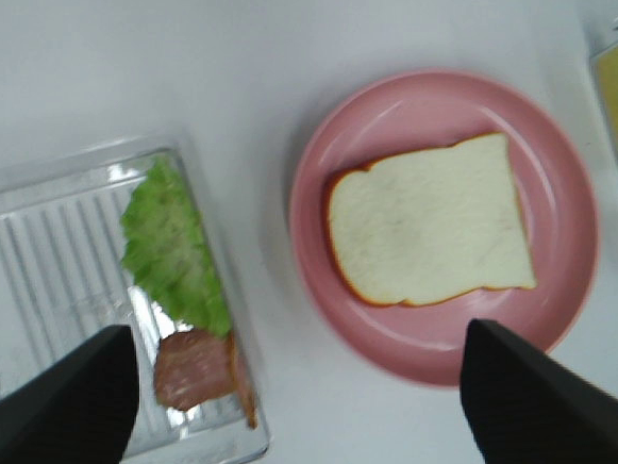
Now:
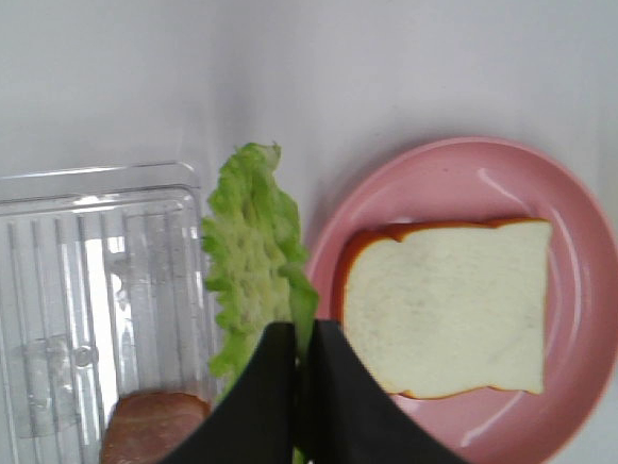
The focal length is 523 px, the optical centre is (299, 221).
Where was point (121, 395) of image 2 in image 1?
[161, 336]
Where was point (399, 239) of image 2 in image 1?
[367, 170]
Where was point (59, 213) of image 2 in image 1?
[79, 195]
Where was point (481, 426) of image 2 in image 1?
hidden
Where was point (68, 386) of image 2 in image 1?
hidden
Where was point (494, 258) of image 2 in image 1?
[458, 172]
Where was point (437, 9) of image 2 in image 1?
out of view
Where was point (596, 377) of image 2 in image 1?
[578, 265]
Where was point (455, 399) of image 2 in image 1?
[452, 307]
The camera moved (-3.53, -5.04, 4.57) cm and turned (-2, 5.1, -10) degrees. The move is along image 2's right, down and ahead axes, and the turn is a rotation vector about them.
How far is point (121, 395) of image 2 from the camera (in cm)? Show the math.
Same point in image 1: (161, 336)
Lens distortion: small
Without the rotation = (161, 336) rotated by (2, -5.1, 10) degrees = (94, 290)
Disparity in y = 290 - 395 = -105 px
Pixels from centre = 290 - 221 = 69 px
Depth = (focal length * move down - pixels from centre * move ahead) / disparity = (523 * (-5.04) - 69 * 4.57) / (-105) = (-2635.92 - 315.33) / (-105) = -2951.25 / (-105) = 28.1 cm
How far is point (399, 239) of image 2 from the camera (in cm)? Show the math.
Same point in image 1: (367, 170)
Lens distortion: small
Without the rotation = (367, 170) rotated by (2, -5.1, 10) degrees = (330, 161)
Disparity in y = 161 - 239 = -78 px
Pixels from centre = 161 - 221 = -60 px
Depth = (focal length * move down - pixels from centre * move ahead) / disparity = (523 * (-5.04) - (-60) * 4.57) / (-78) = (-2635.92 - (-274.2)) / (-78) = -2361.72 / (-78) = 30.3 cm
